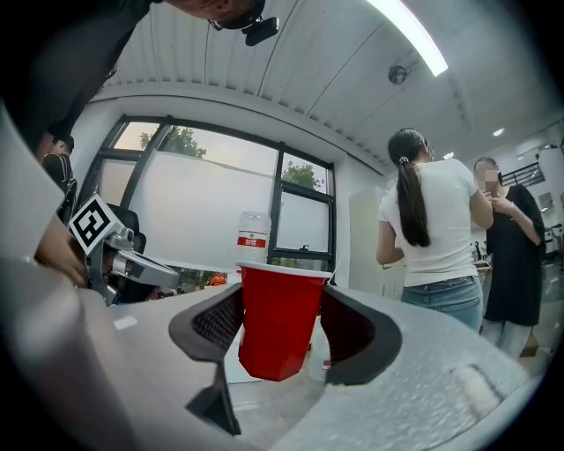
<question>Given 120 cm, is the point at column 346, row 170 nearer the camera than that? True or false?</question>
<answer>False</answer>
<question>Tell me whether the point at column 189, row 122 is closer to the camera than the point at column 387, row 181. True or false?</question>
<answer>True</answer>
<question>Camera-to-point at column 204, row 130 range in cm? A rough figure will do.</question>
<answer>144 cm</answer>
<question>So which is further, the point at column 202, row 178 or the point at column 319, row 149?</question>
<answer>The point at column 319, row 149</answer>
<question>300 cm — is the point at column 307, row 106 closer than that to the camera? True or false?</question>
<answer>True</answer>
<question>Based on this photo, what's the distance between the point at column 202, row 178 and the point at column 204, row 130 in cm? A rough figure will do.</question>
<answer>76 cm</answer>
